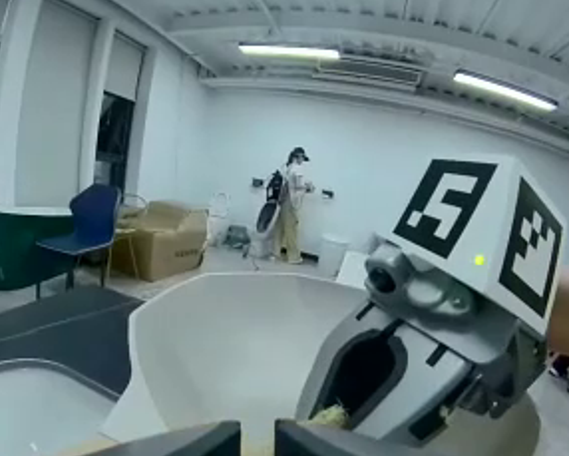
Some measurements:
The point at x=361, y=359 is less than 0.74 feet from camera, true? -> Yep
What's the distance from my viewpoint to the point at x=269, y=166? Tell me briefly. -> Estimated at 15 feet.
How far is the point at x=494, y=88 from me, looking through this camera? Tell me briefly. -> Maybe 10 feet.
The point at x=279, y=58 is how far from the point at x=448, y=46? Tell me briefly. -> ~8 feet
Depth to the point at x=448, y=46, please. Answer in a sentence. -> The point at x=448, y=46 sits about 9 feet away.
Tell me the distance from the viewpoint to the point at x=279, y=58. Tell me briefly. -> Looks like 14 feet.
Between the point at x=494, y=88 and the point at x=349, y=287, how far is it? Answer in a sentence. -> That's roughly 12 feet.
